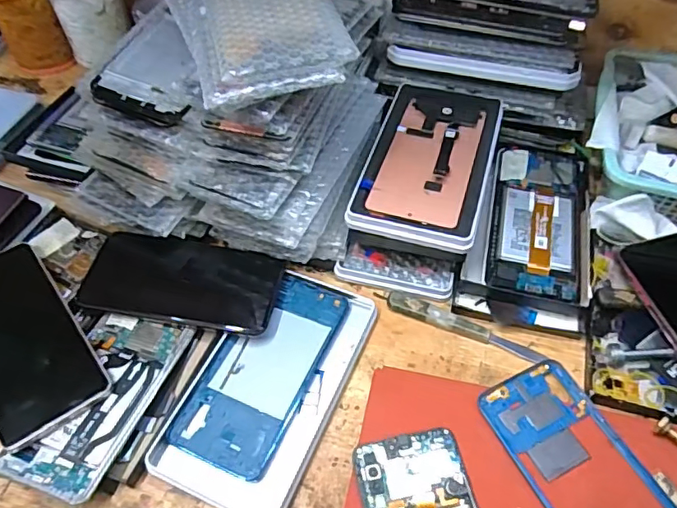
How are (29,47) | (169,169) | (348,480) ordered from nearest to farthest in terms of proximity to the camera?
(348,480) < (169,169) < (29,47)

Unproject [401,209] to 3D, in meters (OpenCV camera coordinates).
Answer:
(0.049, -0.034, 0.412)

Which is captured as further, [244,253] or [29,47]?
[29,47]

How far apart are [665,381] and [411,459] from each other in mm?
201

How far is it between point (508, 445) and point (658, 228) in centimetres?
22.2

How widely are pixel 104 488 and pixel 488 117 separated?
16.41 inches

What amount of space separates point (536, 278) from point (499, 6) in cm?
23.1

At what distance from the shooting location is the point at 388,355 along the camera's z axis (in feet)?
1.380

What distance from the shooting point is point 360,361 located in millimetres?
418

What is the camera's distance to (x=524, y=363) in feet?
1.343

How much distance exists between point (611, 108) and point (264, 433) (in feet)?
1.293

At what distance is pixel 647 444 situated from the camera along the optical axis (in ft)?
1.204

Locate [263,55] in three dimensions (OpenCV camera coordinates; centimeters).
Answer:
(-4.6, -12.3, 33.4)

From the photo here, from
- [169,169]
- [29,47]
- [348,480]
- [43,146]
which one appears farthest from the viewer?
[29,47]

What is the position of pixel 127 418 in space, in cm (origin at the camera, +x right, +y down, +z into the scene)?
(-14.4, 11.3, 37.3)

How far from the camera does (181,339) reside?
0.415 m

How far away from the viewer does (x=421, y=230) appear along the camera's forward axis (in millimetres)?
403

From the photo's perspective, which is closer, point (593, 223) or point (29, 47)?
point (593, 223)

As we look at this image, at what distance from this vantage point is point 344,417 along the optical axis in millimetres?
392

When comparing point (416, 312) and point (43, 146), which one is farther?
point (43, 146)

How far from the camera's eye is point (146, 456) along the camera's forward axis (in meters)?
0.368

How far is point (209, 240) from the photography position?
0.483 m

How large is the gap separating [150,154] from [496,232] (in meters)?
0.288
